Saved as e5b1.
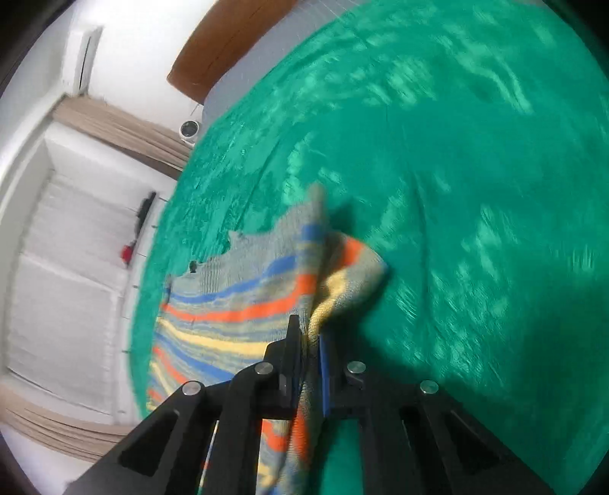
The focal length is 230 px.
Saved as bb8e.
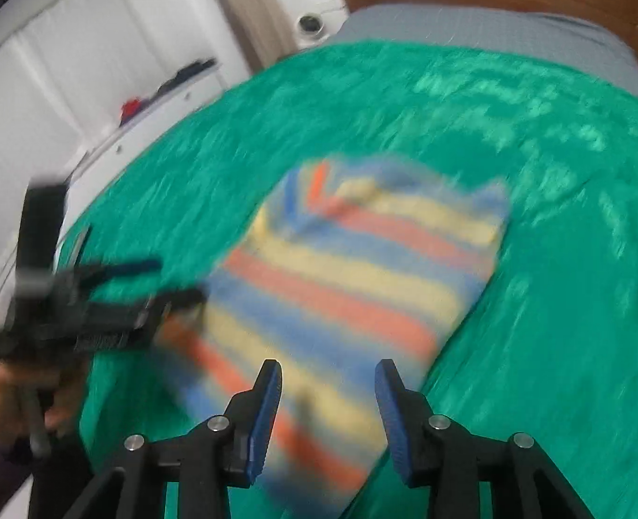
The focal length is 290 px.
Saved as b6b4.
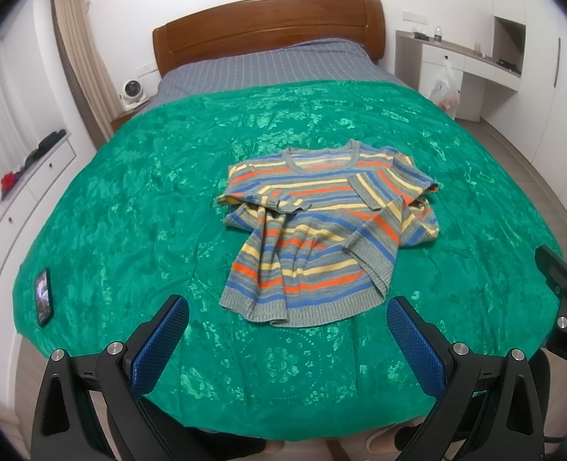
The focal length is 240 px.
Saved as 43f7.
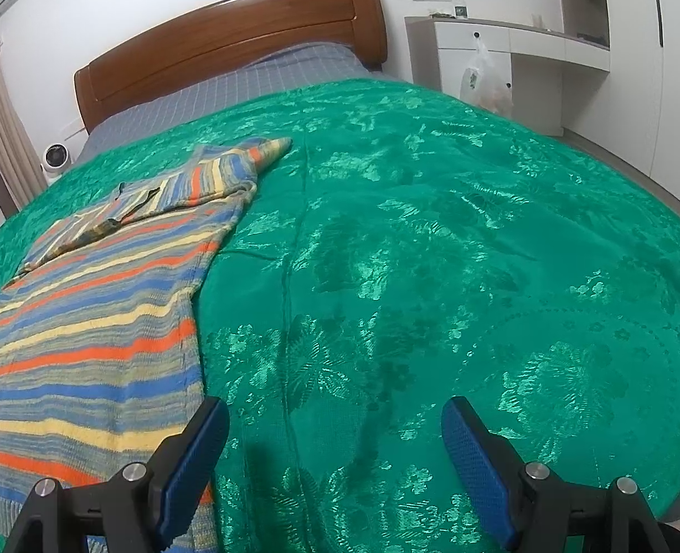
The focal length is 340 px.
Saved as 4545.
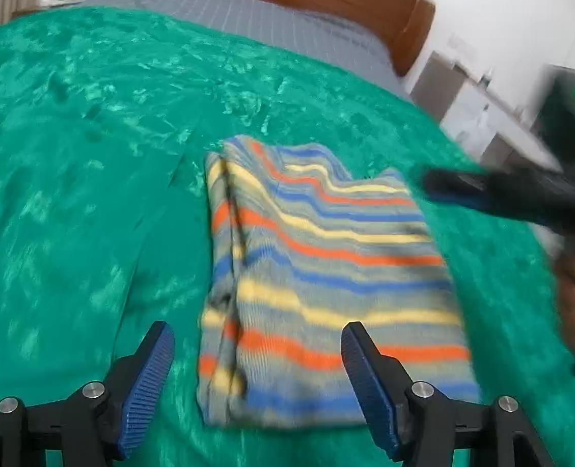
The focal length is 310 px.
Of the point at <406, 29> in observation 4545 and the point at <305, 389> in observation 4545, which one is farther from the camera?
For the point at <305, 389> in observation 4545 versus the point at <406, 29> in observation 4545, the deeper object is the point at <406, 29> in observation 4545.
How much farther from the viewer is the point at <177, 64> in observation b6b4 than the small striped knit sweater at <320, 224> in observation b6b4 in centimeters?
With the small striped knit sweater at <320, 224> in observation b6b4 set to zero depth, the point at <177, 64> in observation b6b4 sits at 104.9 cm.
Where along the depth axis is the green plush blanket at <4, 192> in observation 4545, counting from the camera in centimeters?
The range from the camera to the green plush blanket at <4, 192> in observation 4545 is 16.4 cm.
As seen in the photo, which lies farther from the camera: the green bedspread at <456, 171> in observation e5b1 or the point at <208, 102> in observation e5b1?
Of the green bedspread at <456, 171> in observation e5b1 and the point at <208, 102> in observation e5b1, the one sitting further away is the point at <208, 102> in observation e5b1.
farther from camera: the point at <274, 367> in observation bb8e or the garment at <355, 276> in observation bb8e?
Measured from the camera, the farther of the point at <274, 367> in observation bb8e and the garment at <355, 276> in observation bb8e is the garment at <355, 276> in observation bb8e.
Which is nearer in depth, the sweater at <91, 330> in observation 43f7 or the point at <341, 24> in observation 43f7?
Checking the sweater at <91, 330> in observation 43f7 against the point at <341, 24> in observation 43f7, the one with less depth is the sweater at <91, 330> in observation 43f7.
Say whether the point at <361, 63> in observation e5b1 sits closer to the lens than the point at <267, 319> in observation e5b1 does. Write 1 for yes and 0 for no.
0
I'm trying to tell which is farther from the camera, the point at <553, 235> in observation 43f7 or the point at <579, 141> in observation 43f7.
Of the two, the point at <553, 235> in observation 43f7 and the point at <579, 141> in observation 43f7, the farther is the point at <579, 141> in observation 43f7.
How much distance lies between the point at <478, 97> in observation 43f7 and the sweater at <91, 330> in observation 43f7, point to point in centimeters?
Between the point at <478, 97> in observation 43f7 and the sweater at <91, 330> in observation 43f7, the distance is 171.8 cm.
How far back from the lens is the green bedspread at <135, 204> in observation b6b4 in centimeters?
Seen from the camera, the green bedspread at <135, 204> in observation b6b4 lies at a depth of 48.9 cm.
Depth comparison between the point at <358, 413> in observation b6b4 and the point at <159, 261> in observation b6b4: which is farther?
Of the point at <358, 413> in observation b6b4 and the point at <159, 261> in observation b6b4, the more distant from the viewpoint is the point at <159, 261> in observation b6b4.
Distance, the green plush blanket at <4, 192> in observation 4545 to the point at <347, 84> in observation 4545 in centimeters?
The straight-line distance between the green plush blanket at <4, 192> in observation 4545 and the point at <347, 84> in observation 4545 is 85.0 cm.
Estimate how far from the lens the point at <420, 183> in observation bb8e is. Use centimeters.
The point at <420, 183> in observation bb8e has a depth from the camera of 22.9 cm.
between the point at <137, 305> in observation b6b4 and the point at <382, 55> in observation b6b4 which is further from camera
Of the point at <137, 305> in observation b6b4 and the point at <382, 55> in observation b6b4, the more distant from the viewpoint is the point at <382, 55> in observation b6b4.
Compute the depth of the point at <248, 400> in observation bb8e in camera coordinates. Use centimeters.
The image puts the point at <248, 400> in observation bb8e at a depth of 8.8 cm.
